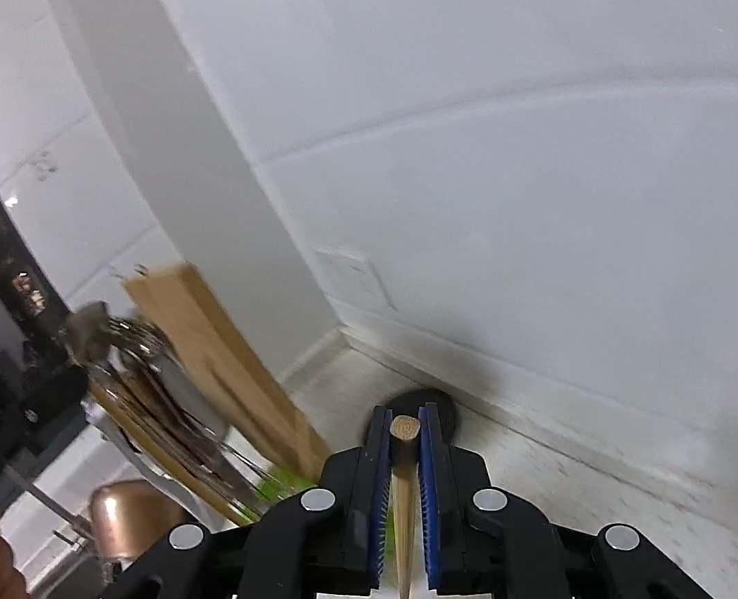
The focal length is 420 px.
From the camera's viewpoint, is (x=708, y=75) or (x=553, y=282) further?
(x=553, y=282)

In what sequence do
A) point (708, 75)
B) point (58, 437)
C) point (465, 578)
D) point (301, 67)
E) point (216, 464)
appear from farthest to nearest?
point (58, 437) > point (301, 67) > point (216, 464) > point (708, 75) > point (465, 578)

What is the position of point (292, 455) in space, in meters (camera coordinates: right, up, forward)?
(-0.091, -0.180, 0.465)

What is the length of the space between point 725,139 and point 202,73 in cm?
74.7

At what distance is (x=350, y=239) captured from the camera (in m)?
0.605

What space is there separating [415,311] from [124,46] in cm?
67.8

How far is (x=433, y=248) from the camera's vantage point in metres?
0.451

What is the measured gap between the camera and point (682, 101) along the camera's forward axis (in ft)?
0.523

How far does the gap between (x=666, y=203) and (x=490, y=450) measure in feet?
1.380

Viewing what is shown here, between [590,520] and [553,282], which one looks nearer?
[553,282]

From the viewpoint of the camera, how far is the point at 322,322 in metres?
0.881

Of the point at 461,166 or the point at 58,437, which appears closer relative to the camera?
the point at 461,166

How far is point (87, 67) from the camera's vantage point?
0.528 metres

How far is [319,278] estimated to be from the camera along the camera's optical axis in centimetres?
83.4

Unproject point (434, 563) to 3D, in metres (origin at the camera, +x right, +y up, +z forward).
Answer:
(0.011, -0.047, 0.064)

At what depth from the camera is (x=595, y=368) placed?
35.6cm

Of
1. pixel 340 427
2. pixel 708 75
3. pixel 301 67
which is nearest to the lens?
pixel 708 75

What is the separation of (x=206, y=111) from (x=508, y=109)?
59.5 cm

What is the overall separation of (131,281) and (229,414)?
0.218 meters

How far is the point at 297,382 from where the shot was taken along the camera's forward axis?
2.819 ft

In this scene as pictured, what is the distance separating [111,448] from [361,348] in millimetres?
654

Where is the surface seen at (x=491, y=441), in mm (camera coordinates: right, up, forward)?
(167, -196, 544)

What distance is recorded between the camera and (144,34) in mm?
563
